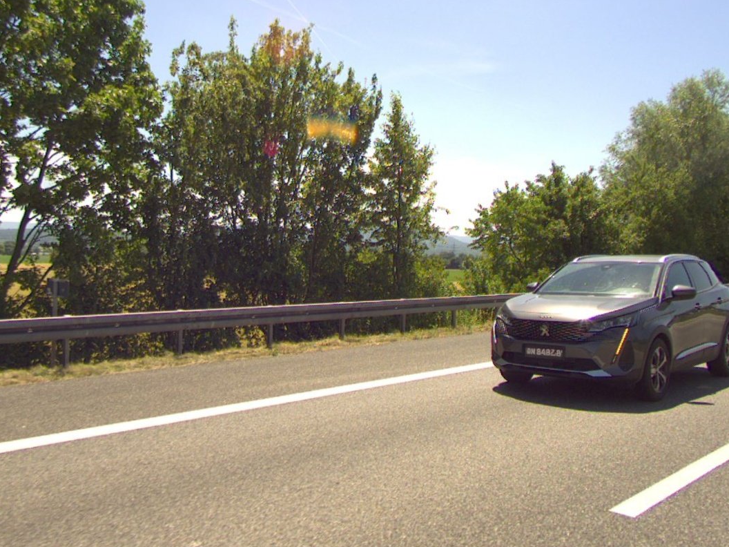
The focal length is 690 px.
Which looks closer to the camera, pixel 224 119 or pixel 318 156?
pixel 224 119

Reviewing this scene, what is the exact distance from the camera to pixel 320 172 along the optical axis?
19439mm

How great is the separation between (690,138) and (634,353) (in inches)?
1448

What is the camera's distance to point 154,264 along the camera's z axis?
47.6ft

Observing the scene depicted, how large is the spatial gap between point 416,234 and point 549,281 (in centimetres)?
1068

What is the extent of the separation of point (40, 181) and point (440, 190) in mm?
12556

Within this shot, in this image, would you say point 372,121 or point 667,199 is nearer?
point 372,121

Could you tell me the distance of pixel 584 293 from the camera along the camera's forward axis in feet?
28.4

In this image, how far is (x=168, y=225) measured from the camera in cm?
1410

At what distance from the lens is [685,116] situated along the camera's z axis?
41.7m

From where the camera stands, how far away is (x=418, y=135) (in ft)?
65.8

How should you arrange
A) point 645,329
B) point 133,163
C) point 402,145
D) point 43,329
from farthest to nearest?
point 402,145 > point 133,163 > point 43,329 > point 645,329

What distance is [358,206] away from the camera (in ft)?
61.2

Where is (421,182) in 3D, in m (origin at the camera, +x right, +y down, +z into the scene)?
(1.59, -2.55, 20.53)

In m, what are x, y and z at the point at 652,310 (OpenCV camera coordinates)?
(3.09, 0.39, 8.14)

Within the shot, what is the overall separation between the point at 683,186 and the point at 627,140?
596 cm

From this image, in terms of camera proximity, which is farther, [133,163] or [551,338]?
[133,163]

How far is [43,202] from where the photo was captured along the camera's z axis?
43.7ft

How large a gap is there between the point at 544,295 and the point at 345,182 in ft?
36.3

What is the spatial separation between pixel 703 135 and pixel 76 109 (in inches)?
1451

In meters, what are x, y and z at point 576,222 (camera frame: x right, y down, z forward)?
(7.95, -1.88, 28.01)

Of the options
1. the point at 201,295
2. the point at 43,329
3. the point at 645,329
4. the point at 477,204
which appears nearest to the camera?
the point at 645,329

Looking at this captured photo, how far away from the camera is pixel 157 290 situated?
45.3 ft
